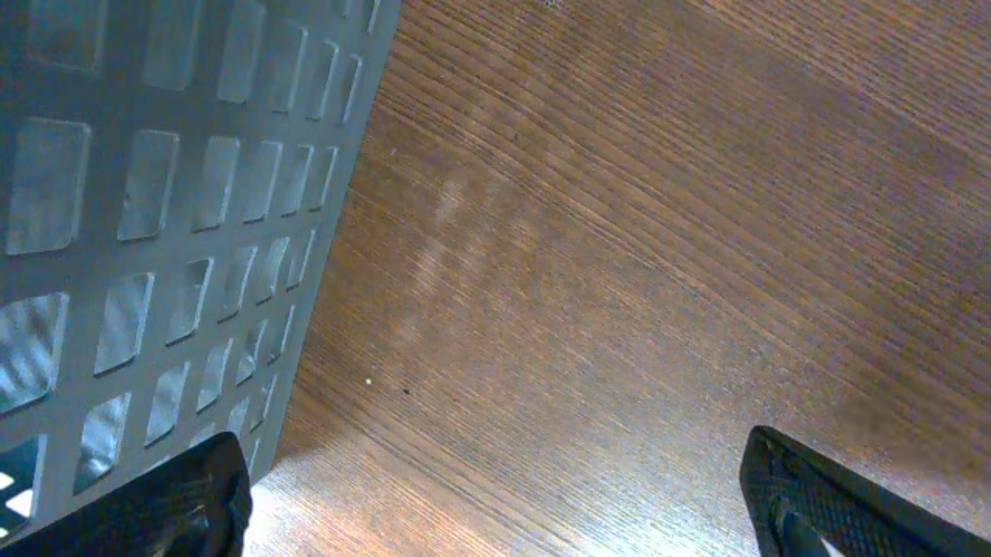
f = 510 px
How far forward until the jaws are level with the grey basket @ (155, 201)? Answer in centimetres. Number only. 4.2
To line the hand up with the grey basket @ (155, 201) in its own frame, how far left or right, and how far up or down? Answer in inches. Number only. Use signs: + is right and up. -3.1, 1.5
